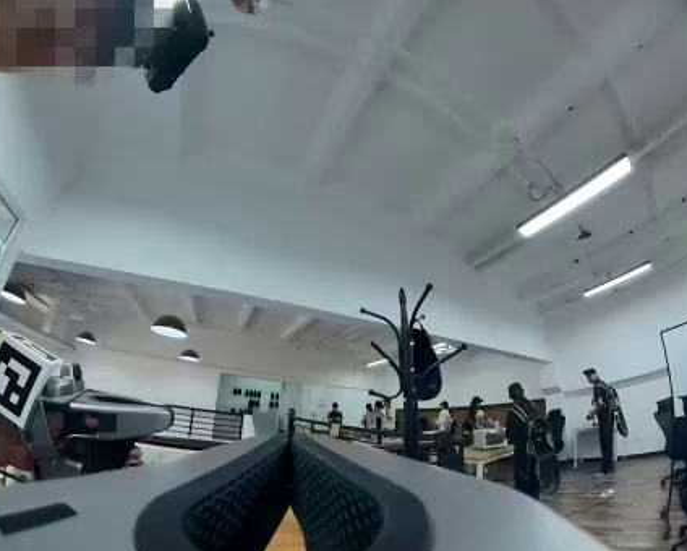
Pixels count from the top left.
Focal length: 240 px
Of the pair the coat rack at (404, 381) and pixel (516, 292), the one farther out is pixel (516, 292).
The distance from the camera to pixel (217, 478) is 0.05 metres.
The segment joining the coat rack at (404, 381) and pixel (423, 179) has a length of 2.55 metres.
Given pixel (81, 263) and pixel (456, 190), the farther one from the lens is pixel (456, 190).
